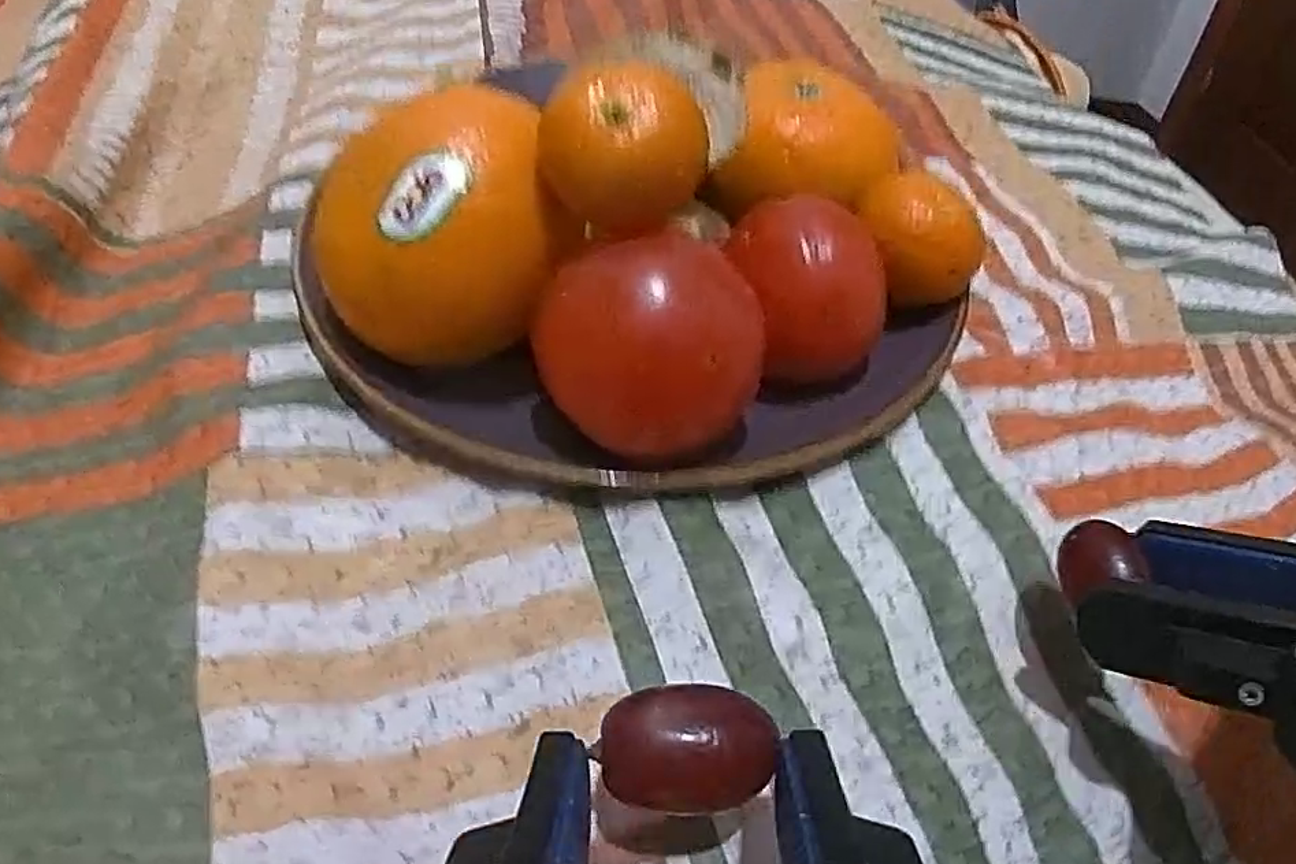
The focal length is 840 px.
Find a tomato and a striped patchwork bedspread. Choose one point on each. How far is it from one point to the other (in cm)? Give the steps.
Tomato: pixel (643, 330), depth ≈ 15.8 cm
Striped patchwork bedspread: pixel (28, 640), depth ≈ 14.1 cm
Difference in the image plane ≈ 14.9 cm
Depth difference = 15.8 - 14.1 = 1.7 cm
Distance = sqrt(difference in the image plane^2 + depth difference^2) = sqrt(14.9^2 + 1.7^2) = 15.0 cm
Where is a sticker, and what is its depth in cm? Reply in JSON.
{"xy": [423, 195], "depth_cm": 15.4}
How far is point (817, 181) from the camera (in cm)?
21.5
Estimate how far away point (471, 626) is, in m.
0.162
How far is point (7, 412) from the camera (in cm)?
17.3
